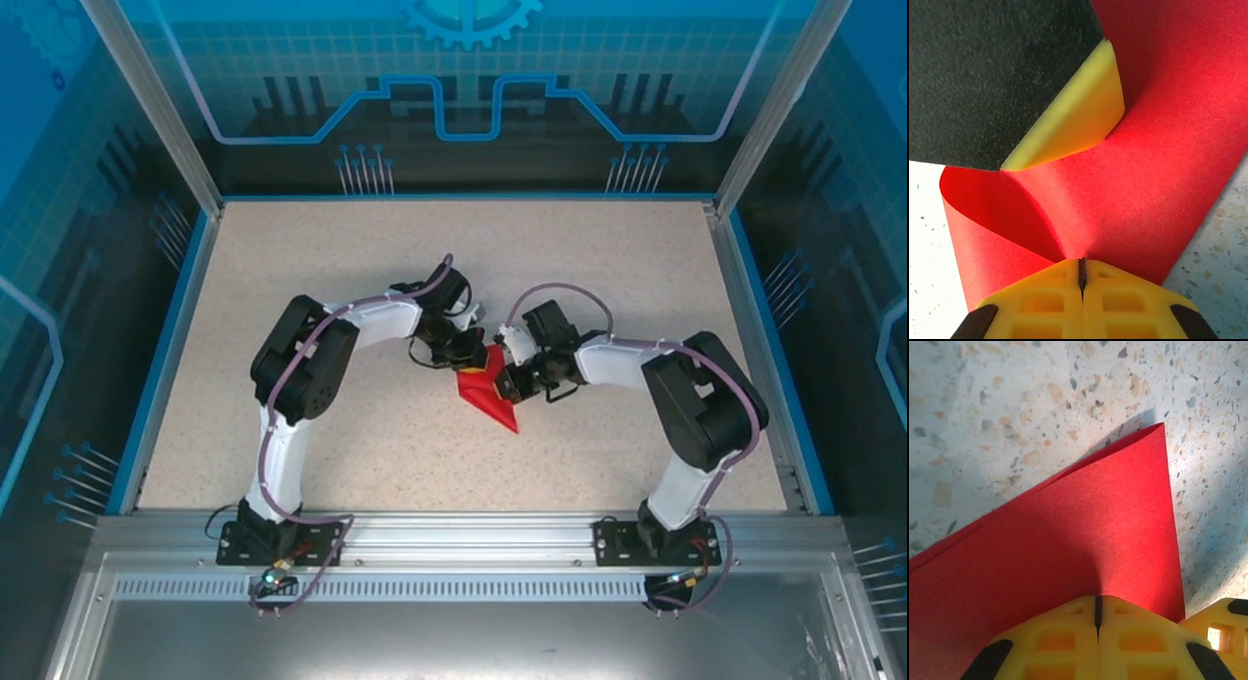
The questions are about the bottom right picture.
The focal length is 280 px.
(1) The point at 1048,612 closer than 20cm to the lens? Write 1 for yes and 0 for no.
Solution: 1
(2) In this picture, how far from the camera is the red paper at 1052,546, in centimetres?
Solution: 7.4cm
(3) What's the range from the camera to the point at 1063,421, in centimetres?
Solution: 6.5cm
